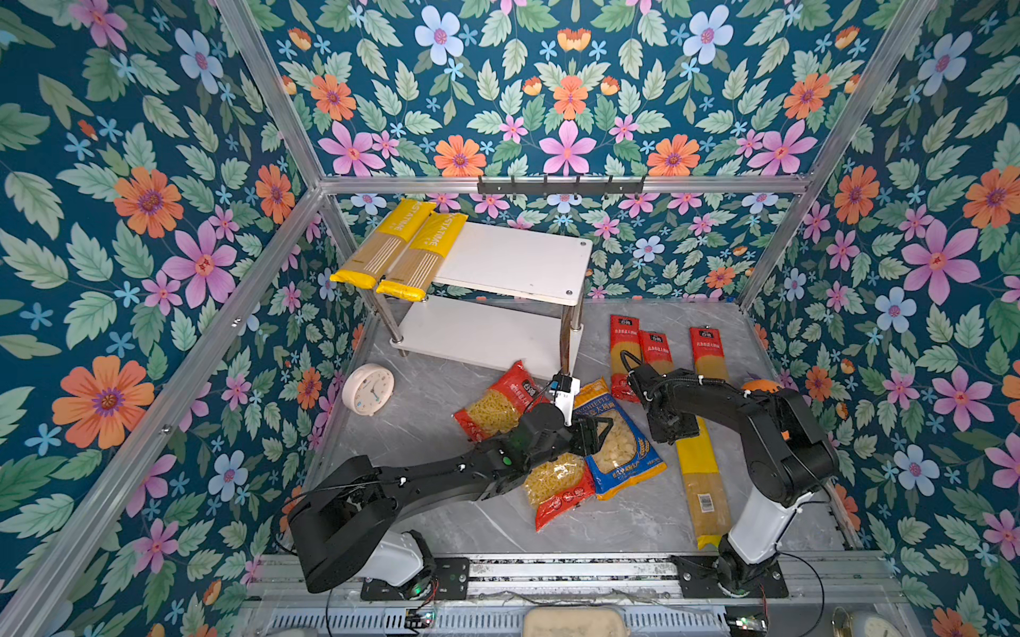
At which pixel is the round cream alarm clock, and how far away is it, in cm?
(367, 389), 93.7 cm
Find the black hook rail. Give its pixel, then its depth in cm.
(512, 187), 94.2 cm
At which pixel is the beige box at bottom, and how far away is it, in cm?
(538, 621), 67.4 cm
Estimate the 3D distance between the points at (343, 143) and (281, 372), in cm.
53.6
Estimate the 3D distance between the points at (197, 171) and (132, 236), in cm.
17.1
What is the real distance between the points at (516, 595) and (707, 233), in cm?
99.6
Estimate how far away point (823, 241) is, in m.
0.934
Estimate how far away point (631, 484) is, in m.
0.867
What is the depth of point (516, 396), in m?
0.942
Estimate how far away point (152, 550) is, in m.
0.574
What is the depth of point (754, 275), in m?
1.171
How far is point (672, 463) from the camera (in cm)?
89.9
